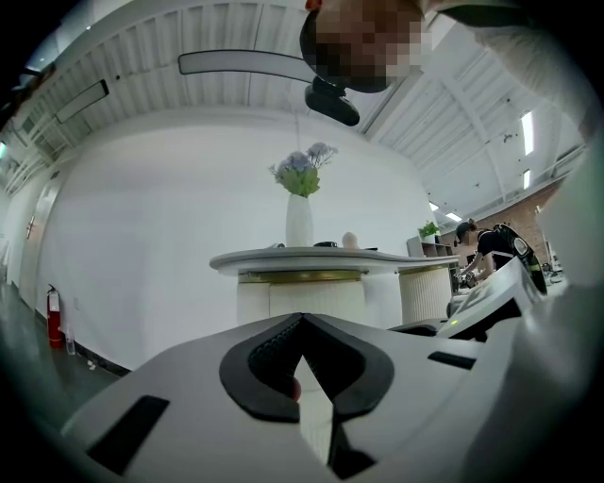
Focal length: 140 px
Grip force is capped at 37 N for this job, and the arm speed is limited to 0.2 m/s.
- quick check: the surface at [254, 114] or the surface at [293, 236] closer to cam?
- The surface at [293, 236].
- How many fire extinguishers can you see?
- Just one
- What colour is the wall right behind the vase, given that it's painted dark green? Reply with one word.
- White
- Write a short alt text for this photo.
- A fisheye view past a black-tipped gripper shows a curved counter with a vase of flowers against a white wall, with people nearby.
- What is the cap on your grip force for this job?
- My grip force is capped at 37 N.
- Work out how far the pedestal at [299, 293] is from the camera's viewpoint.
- 27.9 cm.
